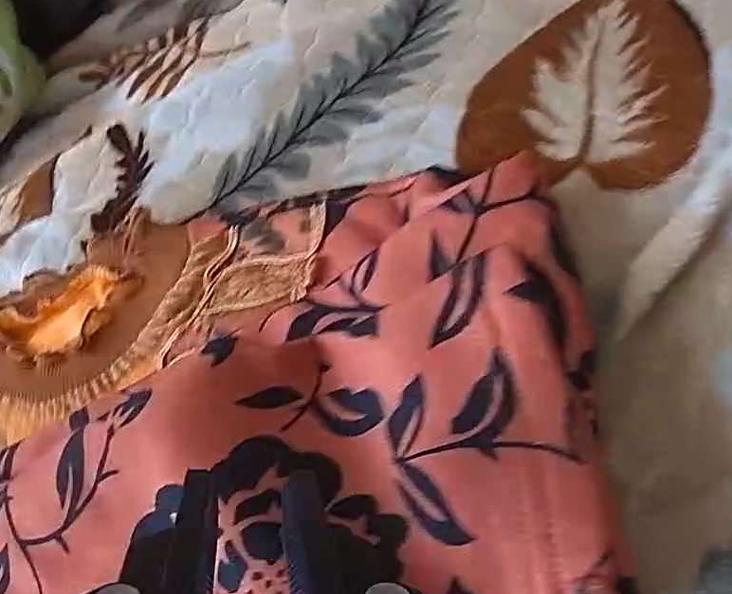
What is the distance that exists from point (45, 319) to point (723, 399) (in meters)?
0.310

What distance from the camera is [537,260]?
6.50 inches

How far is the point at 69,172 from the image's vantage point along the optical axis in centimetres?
35.0

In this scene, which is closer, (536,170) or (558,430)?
(558,430)

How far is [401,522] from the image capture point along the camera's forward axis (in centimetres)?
14.4

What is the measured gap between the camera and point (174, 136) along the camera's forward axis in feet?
1.092

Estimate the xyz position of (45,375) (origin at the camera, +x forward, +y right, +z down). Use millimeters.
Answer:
(257, -159, 39)

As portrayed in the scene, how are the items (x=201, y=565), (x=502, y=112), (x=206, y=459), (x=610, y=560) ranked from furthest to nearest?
1. (x=502, y=112)
2. (x=206, y=459)
3. (x=610, y=560)
4. (x=201, y=565)

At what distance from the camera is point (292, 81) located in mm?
314

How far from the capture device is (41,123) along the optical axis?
0.446 m

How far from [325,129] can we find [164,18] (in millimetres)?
253

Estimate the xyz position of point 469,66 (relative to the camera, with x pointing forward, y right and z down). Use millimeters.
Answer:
(269, 55, -112)

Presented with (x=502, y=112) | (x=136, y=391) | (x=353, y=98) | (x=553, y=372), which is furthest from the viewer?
(x=353, y=98)

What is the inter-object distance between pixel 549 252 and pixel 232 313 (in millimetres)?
128

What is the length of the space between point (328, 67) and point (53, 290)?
0.649ft

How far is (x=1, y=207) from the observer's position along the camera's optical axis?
369 millimetres

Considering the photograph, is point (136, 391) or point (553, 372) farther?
point (136, 391)

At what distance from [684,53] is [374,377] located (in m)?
0.209

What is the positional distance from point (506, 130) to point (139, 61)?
1.091 feet

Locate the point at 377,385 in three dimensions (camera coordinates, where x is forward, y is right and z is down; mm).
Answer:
(167, 4, 25)

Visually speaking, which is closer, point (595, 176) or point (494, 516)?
point (494, 516)

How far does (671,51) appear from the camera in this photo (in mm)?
228

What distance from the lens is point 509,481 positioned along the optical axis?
135 mm
